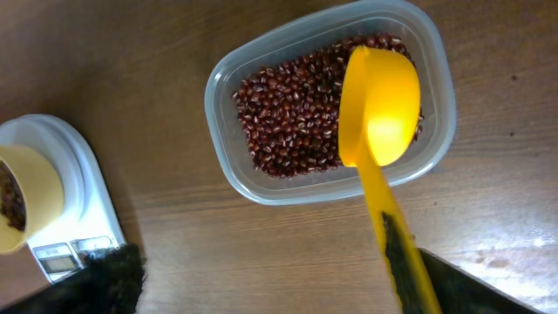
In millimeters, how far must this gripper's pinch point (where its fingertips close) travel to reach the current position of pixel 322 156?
142

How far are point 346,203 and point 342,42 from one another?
14.4cm

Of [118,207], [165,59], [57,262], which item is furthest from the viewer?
[57,262]

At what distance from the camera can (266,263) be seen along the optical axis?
12.00 inches

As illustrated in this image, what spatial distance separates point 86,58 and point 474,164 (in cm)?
41.2

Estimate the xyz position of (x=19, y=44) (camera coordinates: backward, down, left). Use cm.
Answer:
(-35.0, -14.1, 32.0)

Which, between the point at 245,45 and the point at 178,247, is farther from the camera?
the point at 178,247

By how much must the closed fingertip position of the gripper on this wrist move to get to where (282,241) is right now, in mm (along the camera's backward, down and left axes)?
(-199, 53, -7)

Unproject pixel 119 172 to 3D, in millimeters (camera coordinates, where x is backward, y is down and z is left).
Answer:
(-340, 19, 189)

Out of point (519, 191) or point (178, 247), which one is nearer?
point (519, 191)

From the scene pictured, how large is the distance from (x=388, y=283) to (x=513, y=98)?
0.191 metres

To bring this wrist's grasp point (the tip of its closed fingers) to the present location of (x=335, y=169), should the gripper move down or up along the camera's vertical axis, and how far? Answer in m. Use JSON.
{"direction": "up", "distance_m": 0.025}

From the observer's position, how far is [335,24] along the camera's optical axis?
18.1 centimetres

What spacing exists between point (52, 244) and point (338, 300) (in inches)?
14.43

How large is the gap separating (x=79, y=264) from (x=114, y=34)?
292 mm

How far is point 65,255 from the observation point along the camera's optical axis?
0.367m

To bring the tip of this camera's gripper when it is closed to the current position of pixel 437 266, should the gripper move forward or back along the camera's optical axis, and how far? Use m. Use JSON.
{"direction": "back", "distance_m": 0.017}

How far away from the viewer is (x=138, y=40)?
0.988 feet

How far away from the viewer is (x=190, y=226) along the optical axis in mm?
325

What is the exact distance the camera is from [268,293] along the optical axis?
12.23 inches

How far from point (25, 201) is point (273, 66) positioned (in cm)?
27.1

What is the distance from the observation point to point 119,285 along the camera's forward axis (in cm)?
8.0

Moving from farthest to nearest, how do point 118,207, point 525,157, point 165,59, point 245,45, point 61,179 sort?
point 118,207 → point 61,179 → point 165,59 → point 525,157 → point 245,45

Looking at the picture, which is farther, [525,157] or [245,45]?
[525,157]

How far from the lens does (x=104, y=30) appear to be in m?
0.311

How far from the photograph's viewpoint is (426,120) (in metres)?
0.194

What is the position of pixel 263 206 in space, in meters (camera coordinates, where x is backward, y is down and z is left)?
(-0.293, 0.051, 0.013)
